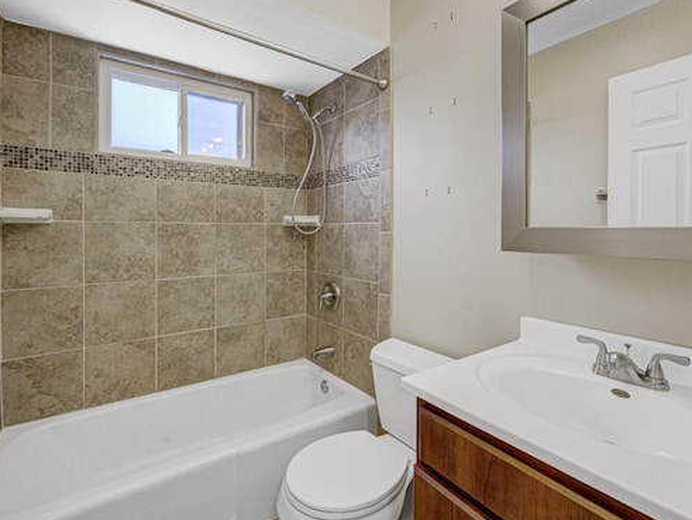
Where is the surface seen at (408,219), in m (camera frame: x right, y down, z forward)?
(0.27, -0.19, 1.67)

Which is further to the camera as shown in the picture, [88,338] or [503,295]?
[88,338]

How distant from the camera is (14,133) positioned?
4.64 feet

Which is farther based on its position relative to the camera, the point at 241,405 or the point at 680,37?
the point at 241,405

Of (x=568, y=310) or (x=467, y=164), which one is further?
(x=467, y=164)

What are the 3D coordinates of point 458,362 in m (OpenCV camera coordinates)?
(0.31, 0.28, 1.09)

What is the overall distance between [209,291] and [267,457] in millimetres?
920

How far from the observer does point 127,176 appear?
171cm

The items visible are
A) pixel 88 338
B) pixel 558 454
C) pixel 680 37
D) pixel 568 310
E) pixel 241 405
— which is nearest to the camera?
pixel 558 454

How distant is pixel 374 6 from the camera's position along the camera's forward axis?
1.64 m

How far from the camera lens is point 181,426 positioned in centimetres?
194

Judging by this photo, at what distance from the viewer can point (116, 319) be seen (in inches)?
68.8

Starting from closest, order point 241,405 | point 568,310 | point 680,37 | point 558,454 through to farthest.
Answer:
point 558,454 → point 680,37 → point 568,310 → point 241,405

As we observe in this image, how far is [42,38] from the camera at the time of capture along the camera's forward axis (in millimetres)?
1447

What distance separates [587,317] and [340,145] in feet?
4.67

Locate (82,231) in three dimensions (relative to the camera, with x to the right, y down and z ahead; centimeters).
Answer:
(-126, -14, 162)

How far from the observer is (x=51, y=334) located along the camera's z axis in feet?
5.20

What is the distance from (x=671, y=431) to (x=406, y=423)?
32.2 inches

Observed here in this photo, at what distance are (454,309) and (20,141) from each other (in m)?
1.98

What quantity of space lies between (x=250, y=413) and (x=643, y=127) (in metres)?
2.14

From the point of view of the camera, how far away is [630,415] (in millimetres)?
955

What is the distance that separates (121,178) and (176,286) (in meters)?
0.62

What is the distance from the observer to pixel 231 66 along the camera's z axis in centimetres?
186
